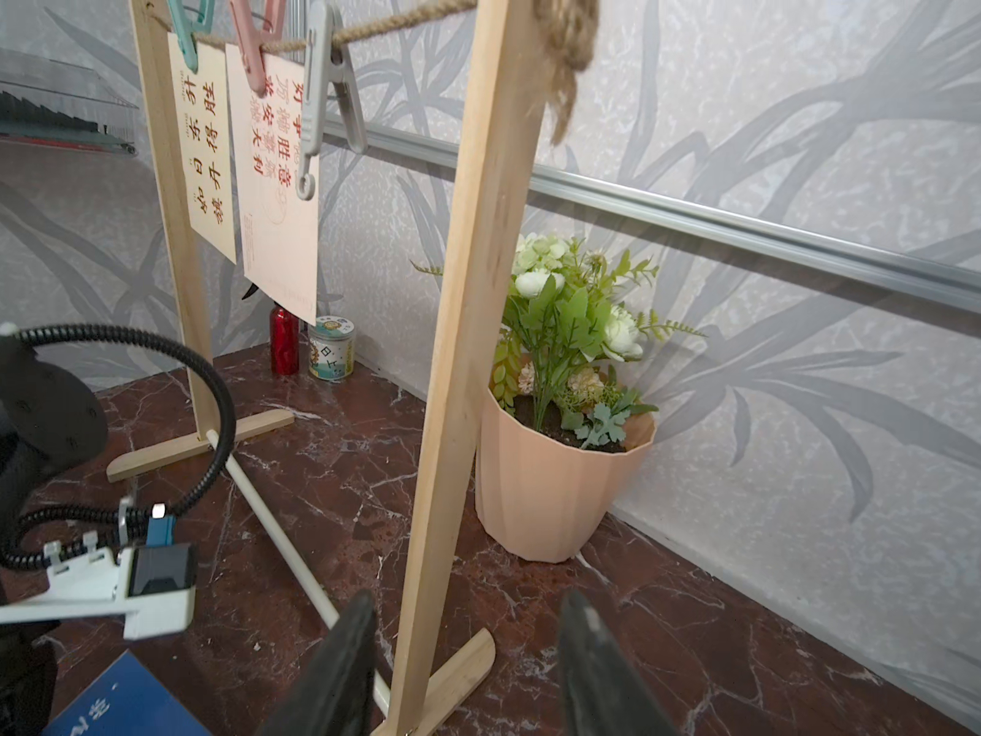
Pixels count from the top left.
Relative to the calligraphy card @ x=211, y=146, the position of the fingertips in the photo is lower.
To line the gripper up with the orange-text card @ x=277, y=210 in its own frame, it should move 12.3 cm left and 5.5 cm up.
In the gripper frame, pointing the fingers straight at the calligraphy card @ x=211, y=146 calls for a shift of 19.6 cm left and 9.0 cm up.
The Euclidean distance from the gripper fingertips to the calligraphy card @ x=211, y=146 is 36.2 cm.
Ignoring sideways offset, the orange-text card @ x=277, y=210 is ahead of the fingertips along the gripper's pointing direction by 21.9 cm.
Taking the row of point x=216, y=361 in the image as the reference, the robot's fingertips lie below it.
